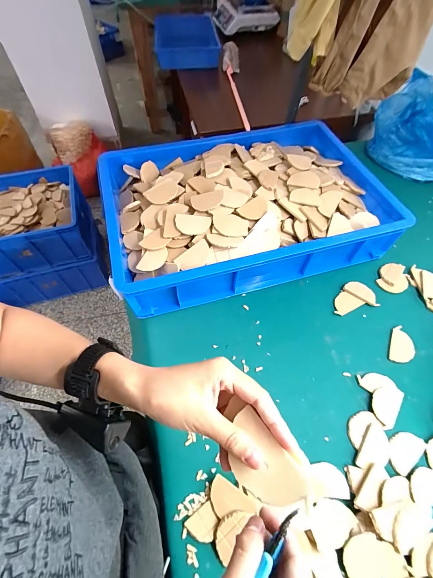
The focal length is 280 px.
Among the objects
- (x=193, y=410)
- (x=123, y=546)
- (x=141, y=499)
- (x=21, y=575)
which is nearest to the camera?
(x=21, y=575)

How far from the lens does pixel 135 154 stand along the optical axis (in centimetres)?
68.7

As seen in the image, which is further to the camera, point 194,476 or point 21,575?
point 194,476

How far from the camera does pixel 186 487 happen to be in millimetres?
422

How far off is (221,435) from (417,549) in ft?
1.283

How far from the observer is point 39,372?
0.878 ft

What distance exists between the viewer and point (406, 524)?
0.378 m

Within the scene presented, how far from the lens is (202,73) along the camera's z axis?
1.366 m

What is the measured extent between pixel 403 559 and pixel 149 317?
1.724 feet

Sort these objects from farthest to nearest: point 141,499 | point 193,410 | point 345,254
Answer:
point 345,254 → point 141,499 → point 193,410

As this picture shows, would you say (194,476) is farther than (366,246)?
No

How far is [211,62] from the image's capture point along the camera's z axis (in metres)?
1.307

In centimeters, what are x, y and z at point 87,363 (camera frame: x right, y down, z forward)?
(-11.8, 6.9, 25.5)

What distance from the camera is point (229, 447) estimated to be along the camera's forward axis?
0.210 metres

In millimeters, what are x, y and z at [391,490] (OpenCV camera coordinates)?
(253, 293, 402)

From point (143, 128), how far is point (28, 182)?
1.431m

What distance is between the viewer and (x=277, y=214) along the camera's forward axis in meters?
0.584

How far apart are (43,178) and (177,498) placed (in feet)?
4.699

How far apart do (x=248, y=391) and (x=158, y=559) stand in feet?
0.820

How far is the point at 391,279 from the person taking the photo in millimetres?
626

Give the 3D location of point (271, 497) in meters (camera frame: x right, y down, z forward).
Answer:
(0.040, 0.153, 0.203)

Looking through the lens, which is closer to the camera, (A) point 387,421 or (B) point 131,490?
(B) point 131,490

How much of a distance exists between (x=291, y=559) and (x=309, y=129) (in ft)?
2.866
